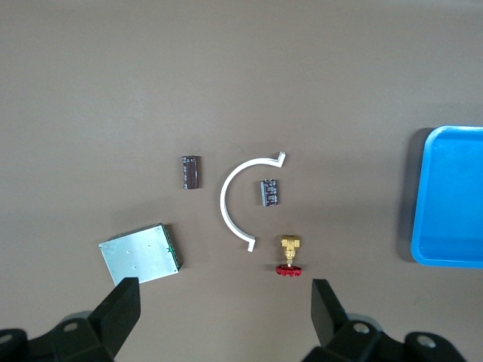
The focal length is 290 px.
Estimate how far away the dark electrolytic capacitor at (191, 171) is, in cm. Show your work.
True span ≈ 6.2 cm
Endpoints: (191, 155), (191, 188)
Apparent span = 188 - 155 = 33 px
Distance = focal length × true span / apparent span = 290 × 6.2 / 33 = 54.5 cm
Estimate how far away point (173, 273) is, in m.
0.56
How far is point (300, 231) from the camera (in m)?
0.58
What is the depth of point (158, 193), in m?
0.57
